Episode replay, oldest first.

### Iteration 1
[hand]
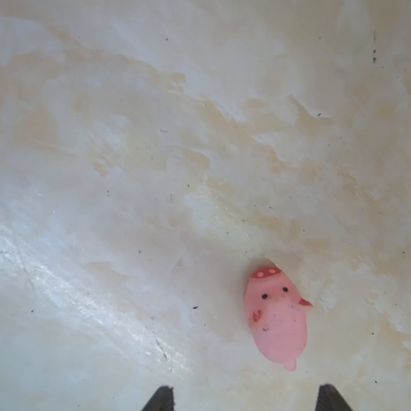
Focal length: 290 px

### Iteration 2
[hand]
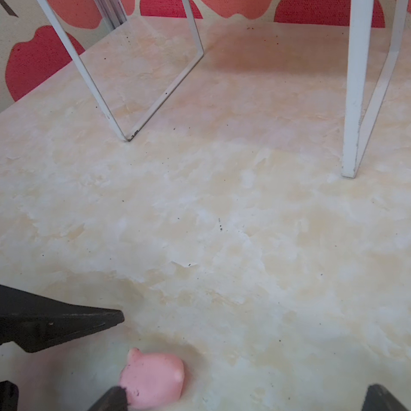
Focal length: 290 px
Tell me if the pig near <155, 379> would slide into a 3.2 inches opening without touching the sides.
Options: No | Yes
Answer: Yes
